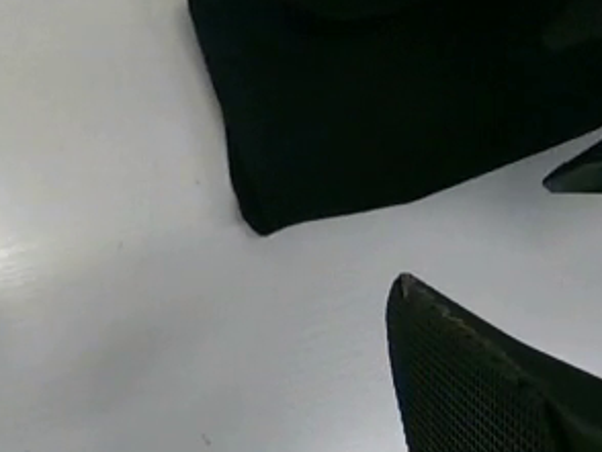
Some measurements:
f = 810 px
Camera-to-pixel 140,39 range?
approx. 39.4 cm

Please give distance of pixel 168,58 from pixel 54,82.
approx. 6.0 cm

What's the camera depth reading for pixel 54,82?
approx. 37.4 cm

Can you tell how far pixel 168,58 is from the camera?
approx. 39.9 cm

